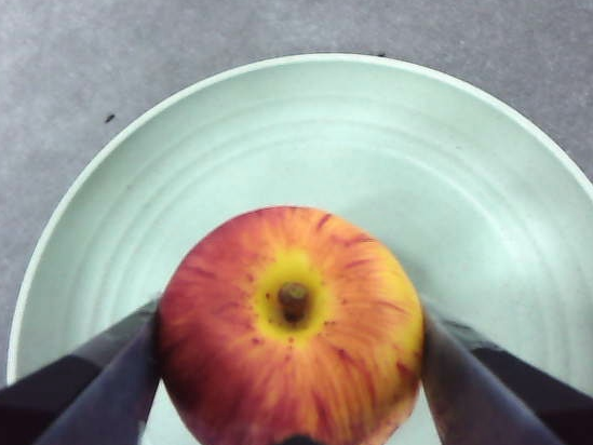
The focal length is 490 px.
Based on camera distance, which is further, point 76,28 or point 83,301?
point 76,28

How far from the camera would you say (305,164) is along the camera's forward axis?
0.20 metres

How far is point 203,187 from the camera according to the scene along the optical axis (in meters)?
0.20

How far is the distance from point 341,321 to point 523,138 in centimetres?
10.3

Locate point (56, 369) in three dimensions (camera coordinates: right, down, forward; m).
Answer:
(-0.044, 0.027, 0.090)

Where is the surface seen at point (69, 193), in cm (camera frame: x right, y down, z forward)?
(-8.1, -1.0, 17.3)

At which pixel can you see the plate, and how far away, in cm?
(371, 156), 18.9 cm

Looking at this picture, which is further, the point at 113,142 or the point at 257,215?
the point at 113,142

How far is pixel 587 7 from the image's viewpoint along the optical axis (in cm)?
20.8

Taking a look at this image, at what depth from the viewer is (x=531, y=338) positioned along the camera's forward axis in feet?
0.54

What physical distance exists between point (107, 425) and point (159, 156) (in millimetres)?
119

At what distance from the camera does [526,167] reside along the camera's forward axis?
0.17 m

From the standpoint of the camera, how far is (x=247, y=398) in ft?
0.33

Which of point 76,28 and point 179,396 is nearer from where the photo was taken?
point 179,396

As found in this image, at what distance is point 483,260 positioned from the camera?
0.17m

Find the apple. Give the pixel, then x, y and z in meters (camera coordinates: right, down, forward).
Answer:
(290, 359), at (-0.001, 0.029, 0.105)

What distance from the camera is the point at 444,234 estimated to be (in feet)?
0.59

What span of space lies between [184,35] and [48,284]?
0.12 m
